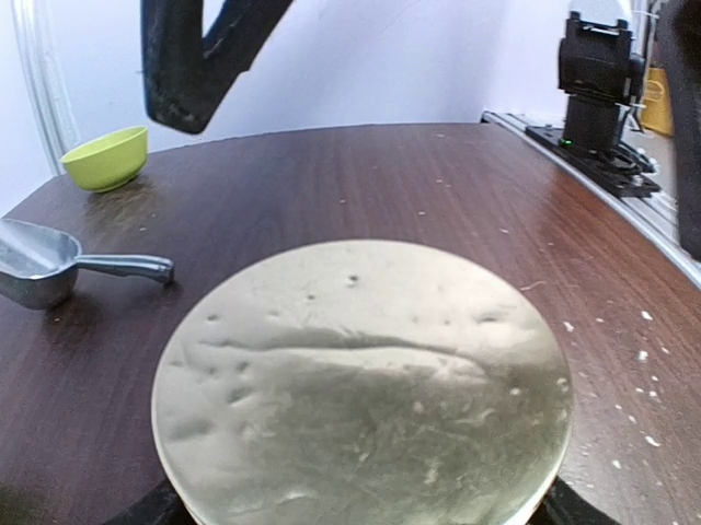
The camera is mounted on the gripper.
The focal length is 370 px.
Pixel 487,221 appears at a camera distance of 9.4 in.
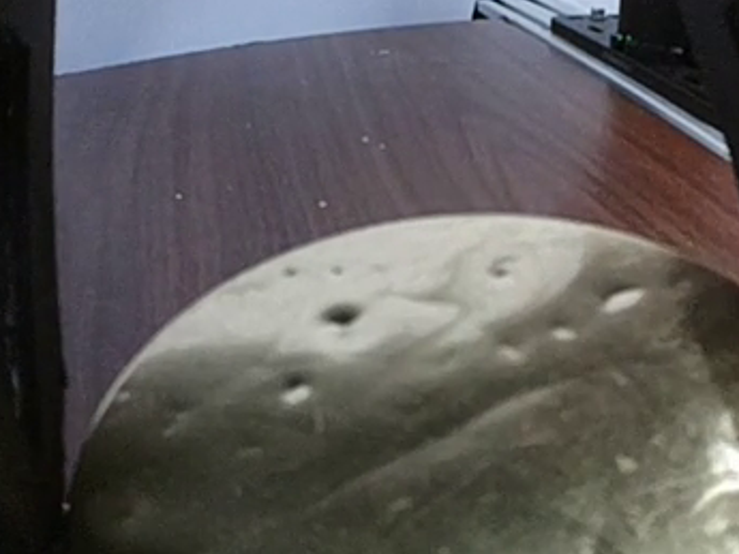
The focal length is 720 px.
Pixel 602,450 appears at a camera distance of 2.5 in.
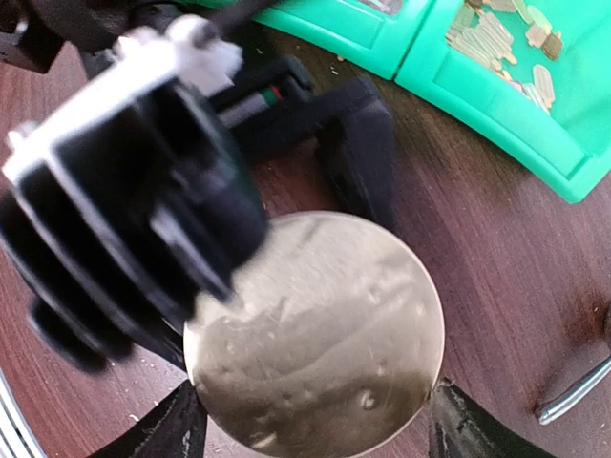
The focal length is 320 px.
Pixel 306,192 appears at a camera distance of 6.5 in.
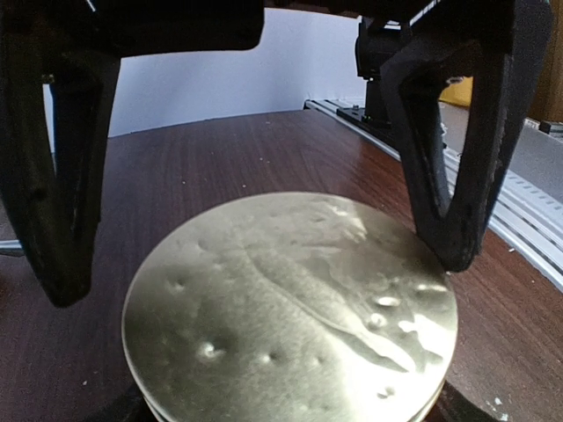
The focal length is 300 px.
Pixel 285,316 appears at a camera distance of 2.4 in.
